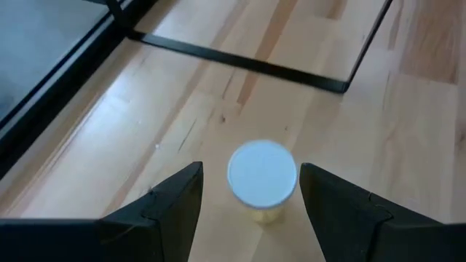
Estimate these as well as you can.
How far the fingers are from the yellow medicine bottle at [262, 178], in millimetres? It's 23 millimetres.
